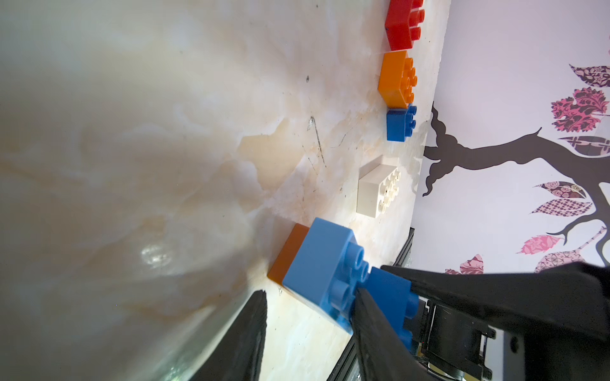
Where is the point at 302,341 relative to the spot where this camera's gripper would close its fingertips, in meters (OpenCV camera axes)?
(-0.003, 0.059, 0.061)

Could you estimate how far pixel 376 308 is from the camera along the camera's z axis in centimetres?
7.9

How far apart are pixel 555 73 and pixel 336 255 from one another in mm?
678

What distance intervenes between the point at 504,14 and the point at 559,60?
0.15 meters

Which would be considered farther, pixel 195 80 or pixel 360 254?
pixel 360 254

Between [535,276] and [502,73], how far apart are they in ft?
1.99

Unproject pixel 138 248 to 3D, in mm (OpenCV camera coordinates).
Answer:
(-47, 17, 60)

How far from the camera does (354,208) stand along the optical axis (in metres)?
0.20

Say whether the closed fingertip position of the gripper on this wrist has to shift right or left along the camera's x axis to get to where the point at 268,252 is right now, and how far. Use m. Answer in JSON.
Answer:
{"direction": "left", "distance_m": 0.019}

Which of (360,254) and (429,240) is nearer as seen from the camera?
(360,254)

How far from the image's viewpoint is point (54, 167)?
0.146ft

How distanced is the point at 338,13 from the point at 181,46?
0.10 m

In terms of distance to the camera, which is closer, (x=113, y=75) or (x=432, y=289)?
(x=113, y=75)

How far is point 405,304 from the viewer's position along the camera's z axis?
0.329ft

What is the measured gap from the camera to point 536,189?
1.602ft

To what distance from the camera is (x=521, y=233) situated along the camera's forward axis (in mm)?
509

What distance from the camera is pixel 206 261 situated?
0.08 meters

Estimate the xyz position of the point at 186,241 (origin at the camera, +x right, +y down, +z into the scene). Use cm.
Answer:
(-4.0, 1.8, 7.1)

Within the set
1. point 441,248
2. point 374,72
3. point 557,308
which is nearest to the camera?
point 557,308

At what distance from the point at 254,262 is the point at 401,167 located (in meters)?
0.31

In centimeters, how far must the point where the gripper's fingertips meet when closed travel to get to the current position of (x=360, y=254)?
3.2

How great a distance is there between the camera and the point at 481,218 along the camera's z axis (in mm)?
549

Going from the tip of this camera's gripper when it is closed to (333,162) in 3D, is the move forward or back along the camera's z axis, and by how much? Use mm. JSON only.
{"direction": "forward", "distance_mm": 53}

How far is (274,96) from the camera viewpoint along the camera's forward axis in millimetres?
92

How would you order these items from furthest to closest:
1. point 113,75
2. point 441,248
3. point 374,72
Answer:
1. point 441,248
2. point 374,72
3. point 113,75

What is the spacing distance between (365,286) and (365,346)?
2.9 cm

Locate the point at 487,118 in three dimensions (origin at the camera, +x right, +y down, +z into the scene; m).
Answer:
(0.443, -0.148, 0.522)
